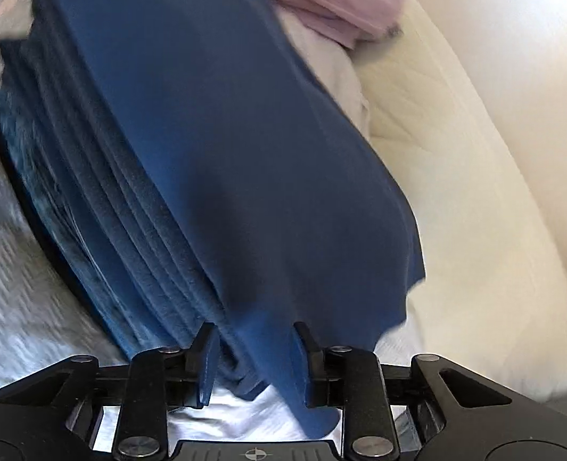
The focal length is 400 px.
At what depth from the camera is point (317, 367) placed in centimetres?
9.8

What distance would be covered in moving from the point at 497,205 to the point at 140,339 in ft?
1.454

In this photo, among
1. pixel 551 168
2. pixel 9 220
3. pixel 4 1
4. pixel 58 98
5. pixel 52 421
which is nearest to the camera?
pixel 52 421

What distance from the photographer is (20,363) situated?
233 mm

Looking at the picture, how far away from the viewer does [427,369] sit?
8.3 centimetres

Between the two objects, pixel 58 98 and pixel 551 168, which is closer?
pixel 58 98

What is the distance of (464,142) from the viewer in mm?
514

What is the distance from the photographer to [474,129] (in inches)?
20.67

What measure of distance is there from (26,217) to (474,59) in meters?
0.822

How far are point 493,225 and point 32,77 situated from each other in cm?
51.3

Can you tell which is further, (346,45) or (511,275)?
(346,45)

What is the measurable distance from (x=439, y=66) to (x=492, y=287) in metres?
0.386

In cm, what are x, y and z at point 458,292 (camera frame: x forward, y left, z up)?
(42.9, -20.5, -7.2)

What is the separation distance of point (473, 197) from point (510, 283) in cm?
12.2

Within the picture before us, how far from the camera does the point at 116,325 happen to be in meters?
0.258

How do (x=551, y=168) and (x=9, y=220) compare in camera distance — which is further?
(x=551, y=168)

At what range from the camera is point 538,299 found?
1.320 feet

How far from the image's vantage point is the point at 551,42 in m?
0.560

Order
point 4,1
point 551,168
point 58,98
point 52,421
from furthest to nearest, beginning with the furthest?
point 551,168 → point 4,1 → point 58,98 → point 52,421

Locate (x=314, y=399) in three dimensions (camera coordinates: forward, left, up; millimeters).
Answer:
(94, -8, -43)

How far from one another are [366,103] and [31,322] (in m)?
0.528

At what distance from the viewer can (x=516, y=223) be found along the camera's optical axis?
0.447 m

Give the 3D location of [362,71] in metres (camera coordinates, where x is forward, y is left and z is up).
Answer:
(0.622, -0.135, 0.266)
